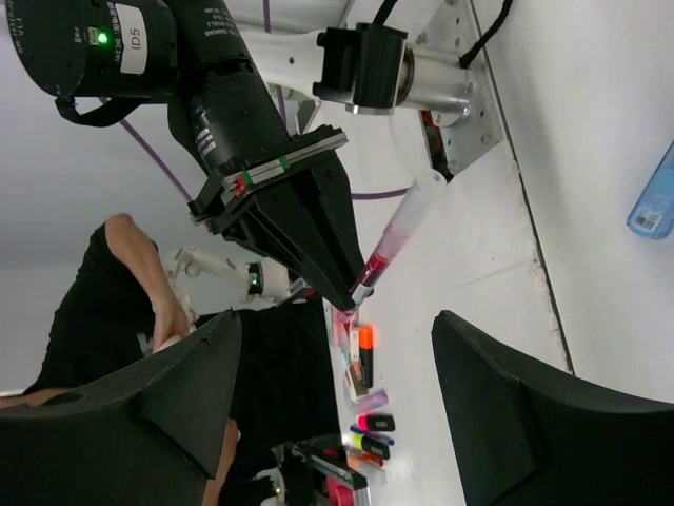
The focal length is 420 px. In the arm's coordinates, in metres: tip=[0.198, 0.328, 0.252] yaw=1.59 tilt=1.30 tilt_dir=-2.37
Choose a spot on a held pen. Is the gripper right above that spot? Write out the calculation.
Held pen: pixel (395, 237)
Spot straight below the gripper: right of the image
Gap right in the image ~ -0.005 m
Gap up in the image ~ 0.029 m
Image right, in the arm's axes = (cos(yaw), sin(yaw)) = (cos(1.59), sin(1.59)) = (-0.019, 1.000)
Image up, in the arm's axes = (-sin(yaw), cos(yaw)) = (-1.000, -0.019)
Move = gap right * image right + gap up * image up = -0.005 * (-0.019, 1.000) + 0.029 * (-1.000, -0.019) = (-0.029, -0.006) m
Target = tip + move = (0.198, 0.328) + (-0.029, -0.006) = (0.169, 0.322) m
Distance to move = sqrt((-0.029)**2 + (-0.006)**2) = 0.030 m
Lined up (within 0.02 m)? 0.030 >= 0.02, so no
